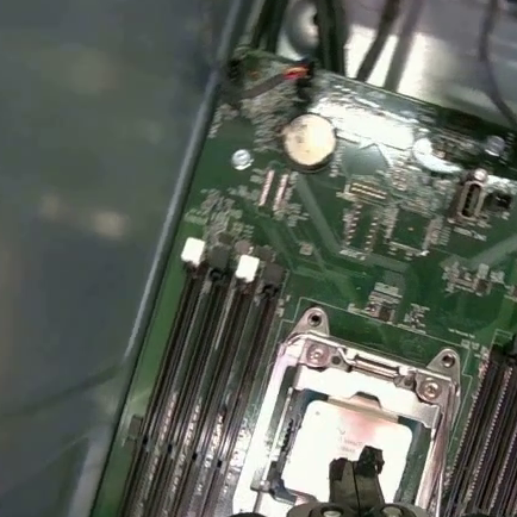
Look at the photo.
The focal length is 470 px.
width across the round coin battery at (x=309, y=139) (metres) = 0.020
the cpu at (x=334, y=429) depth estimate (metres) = 0.183
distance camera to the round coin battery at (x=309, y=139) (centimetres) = 18.3
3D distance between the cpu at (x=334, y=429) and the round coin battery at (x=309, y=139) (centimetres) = 11.3
